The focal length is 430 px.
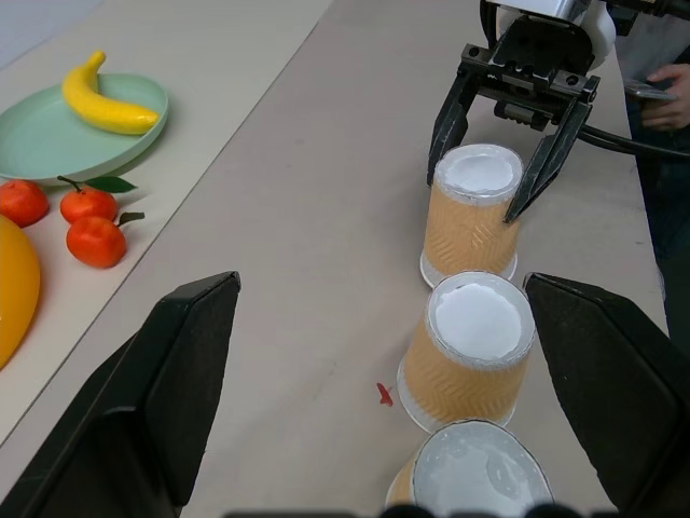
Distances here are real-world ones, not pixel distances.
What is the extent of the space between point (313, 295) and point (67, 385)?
176mm

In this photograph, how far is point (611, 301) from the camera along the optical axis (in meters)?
0.077

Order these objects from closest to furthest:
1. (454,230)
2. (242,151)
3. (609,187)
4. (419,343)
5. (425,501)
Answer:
(425,501)
(419,343)
(454,230)
(609,187)
(242,151)

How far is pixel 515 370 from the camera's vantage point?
19.5 centimetres

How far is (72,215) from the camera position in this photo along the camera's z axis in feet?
1.163

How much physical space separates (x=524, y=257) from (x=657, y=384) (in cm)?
27.7

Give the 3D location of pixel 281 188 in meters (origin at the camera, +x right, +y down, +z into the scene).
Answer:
(-0.058, -0.067, 0.394)

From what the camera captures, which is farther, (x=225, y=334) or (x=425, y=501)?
(x=425, y=501)

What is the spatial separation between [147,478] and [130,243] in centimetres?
33.9

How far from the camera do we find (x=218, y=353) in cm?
8.7

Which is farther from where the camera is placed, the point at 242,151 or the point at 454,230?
the point at 242,151

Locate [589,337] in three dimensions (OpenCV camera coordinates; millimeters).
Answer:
(45, 14, 78)

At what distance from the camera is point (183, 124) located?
0.475 meters

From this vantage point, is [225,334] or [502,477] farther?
[502,477]

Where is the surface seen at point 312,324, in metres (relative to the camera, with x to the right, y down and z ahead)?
(-0.023, 0.044, 0.300)

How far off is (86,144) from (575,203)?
1.597 ft

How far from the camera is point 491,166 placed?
0.247m

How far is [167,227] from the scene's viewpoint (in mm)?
372

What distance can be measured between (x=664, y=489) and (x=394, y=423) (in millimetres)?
201

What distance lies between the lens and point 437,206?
0.262 m

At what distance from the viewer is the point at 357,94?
48.8 centimetres

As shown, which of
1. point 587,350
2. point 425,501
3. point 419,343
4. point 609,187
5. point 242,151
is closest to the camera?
point 587,350

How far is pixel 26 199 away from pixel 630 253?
1.644 ft
